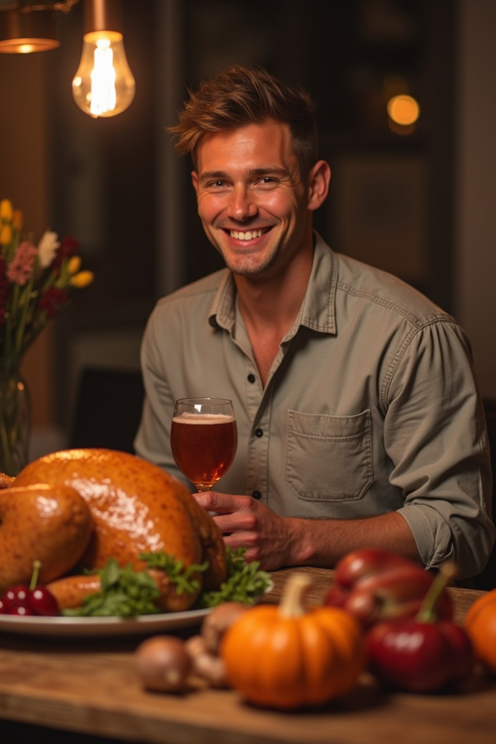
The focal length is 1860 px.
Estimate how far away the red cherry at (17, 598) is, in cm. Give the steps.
Opposite edges: (0, 600), (28, 600)
Actual size: about 2.5 cm
Size in the image = 28 - 0 = 28 px
Depth = focal length * actual size / size in the image = 1860 * 2.5 / 28 = 166.1 cm
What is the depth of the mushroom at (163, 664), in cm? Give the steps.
Opposite edges: (164, 636), (164, 693)
Actual size: about 4.6 cm
Size in the image = 693 - 636 = 57 px
Depth = focal length * actual size / size in the image = 1860 * 4.6 / 57 = 150.1 cm
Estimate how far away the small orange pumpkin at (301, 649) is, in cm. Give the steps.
Opposite edges: (220, 645), (364, 645)
Actual size: about 11.0 cm
Size in the image = 364 - 220 = 144 px
Depth = focal length * actual size / size in the image = 1860 * 11.0 / 144 = 142.1 cm
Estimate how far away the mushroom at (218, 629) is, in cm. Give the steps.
Opposite edges: (239, 603), (208, 651)
Actual size: about 4.8 cm
Size in the image = sqrt((239 - 208)^2 + (651 - 603)^2) = 57 px
Depth = focal length * actual size / size in the image = 1860 * 4.8 / 57 = 156.6 cm
